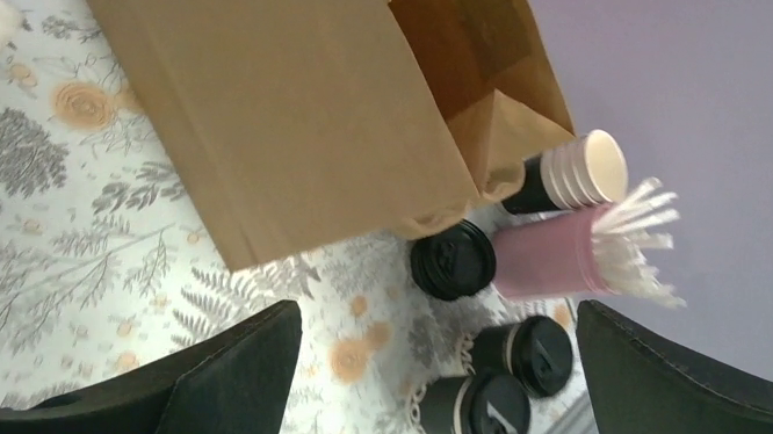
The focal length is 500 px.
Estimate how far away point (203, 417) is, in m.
0.09
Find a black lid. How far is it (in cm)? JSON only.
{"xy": [542, 353], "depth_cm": 52.7}
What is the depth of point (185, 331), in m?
0.41
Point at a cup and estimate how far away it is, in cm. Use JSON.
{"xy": [471, 411], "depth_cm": 45.6}
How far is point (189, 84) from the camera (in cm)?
35.2
